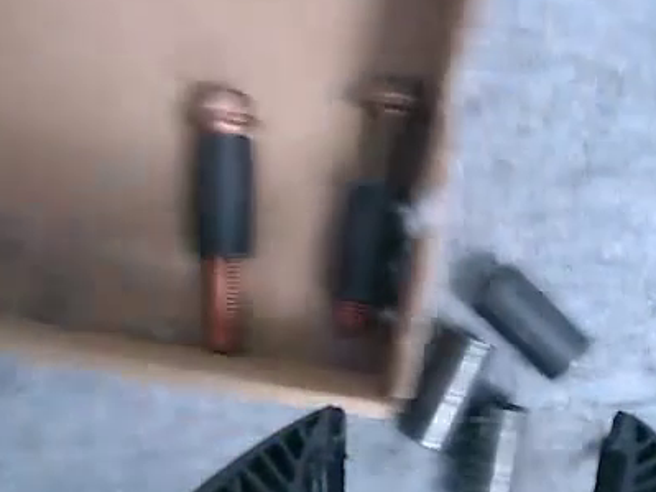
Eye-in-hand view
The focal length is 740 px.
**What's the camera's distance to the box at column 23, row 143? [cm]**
23.5 centimeters

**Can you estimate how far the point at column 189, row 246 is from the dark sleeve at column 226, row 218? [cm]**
2.0 centimeters

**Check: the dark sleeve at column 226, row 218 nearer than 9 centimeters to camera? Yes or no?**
no

